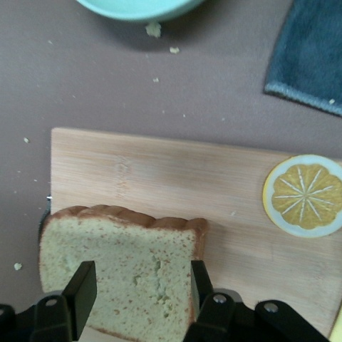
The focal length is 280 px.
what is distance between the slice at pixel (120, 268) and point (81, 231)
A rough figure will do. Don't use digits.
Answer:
four centimetres
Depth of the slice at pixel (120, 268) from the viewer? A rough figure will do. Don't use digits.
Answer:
twenty-two centimetres
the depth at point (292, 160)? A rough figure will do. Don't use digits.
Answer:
nineteen centimetres
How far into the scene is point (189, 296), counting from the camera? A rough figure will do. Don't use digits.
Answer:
twenty-one centimetres
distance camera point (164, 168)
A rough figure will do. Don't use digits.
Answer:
twenty-two centimetres
